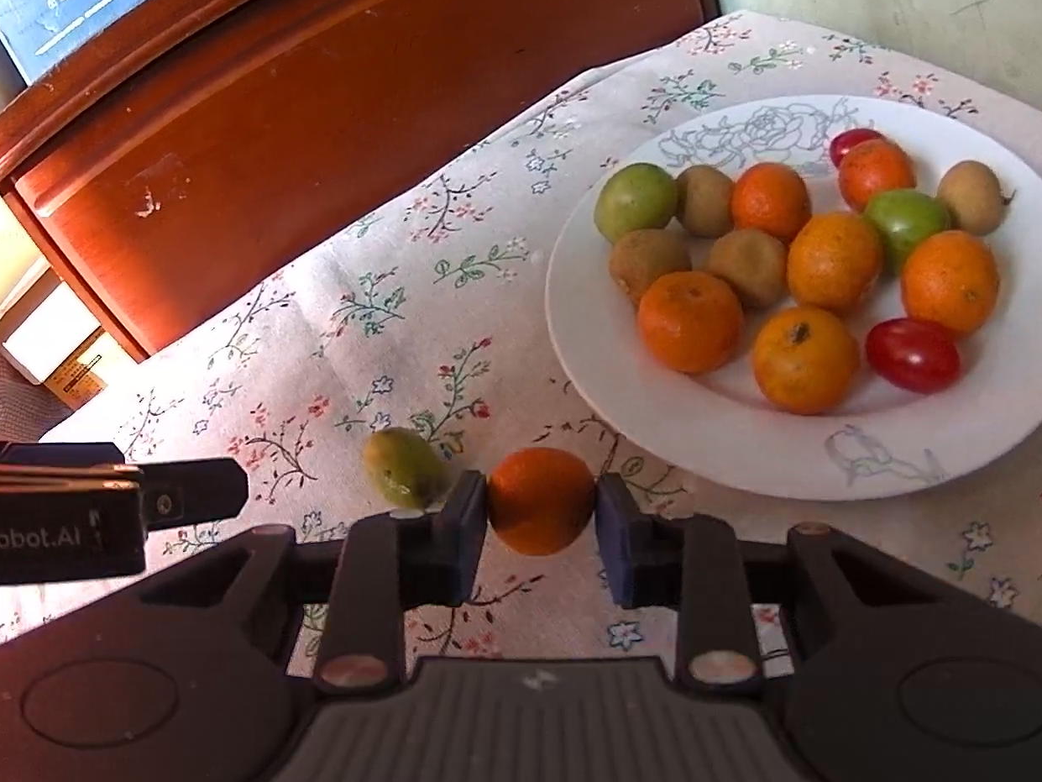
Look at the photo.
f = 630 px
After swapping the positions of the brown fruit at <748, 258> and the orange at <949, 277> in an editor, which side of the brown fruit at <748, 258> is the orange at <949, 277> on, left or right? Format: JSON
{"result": "left"}
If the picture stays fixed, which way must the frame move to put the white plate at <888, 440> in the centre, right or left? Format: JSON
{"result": "right"}
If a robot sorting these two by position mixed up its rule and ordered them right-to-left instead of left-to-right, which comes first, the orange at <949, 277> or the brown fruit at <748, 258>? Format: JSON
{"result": "the orange"}
